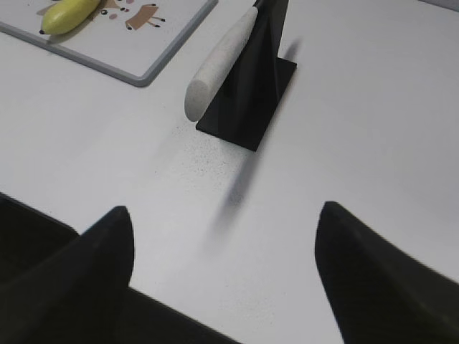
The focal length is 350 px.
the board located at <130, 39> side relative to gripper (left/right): left
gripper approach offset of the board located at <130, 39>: 415 millimetres
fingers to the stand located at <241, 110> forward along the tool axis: 269 millimetres
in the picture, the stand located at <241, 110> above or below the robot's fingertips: above
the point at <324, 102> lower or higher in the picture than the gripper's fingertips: higher
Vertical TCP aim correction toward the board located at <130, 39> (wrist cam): up
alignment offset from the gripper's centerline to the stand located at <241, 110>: 20 millimetres to the right and 37 millimetres down
